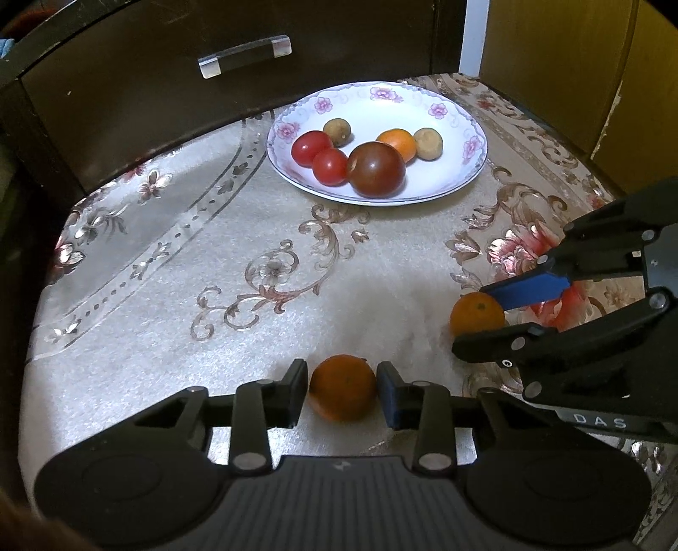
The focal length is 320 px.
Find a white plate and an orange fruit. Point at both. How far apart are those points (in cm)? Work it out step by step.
White plate: pixel (373, 108), depth ≈ 27.6 cm
Orange fruit: pixel (342, 389), depth ≈ 14.2 cm
Gap in the image plane ≈ 23.3 cm
Depth gap = 27.6 − 14.2 = 13.4 cm
Distance = √(gap in the image plane² + depth gap²) = √(23.3² + 13.4²) = 26.9 cm
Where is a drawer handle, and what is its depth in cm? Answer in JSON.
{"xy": [276, 46], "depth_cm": 22.6}
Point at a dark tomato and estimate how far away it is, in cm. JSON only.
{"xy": [309, 144], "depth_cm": 22.6}
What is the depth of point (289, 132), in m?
0.252
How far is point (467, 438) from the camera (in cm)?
15.1
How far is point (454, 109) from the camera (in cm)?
24.2
